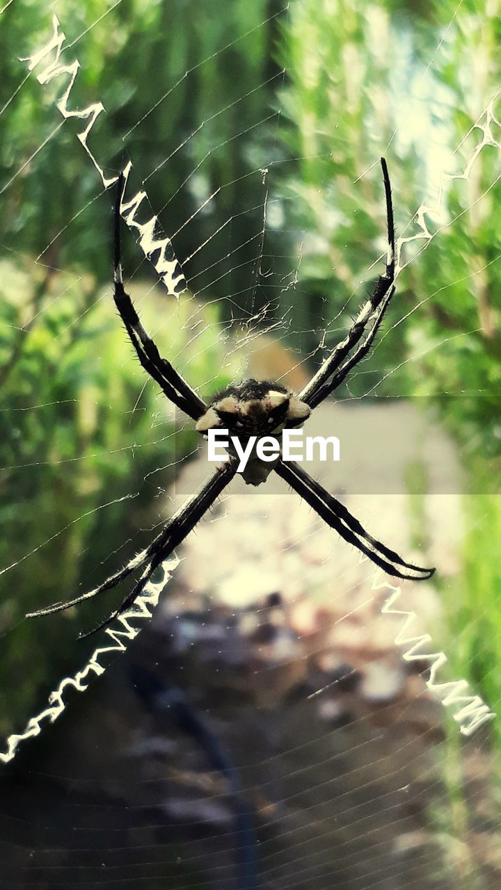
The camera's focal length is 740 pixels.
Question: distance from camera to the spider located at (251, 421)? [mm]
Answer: 75 mm

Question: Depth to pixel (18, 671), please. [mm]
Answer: 95 mm

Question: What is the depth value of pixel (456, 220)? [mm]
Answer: 88 mm

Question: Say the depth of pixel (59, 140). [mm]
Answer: 88 mm

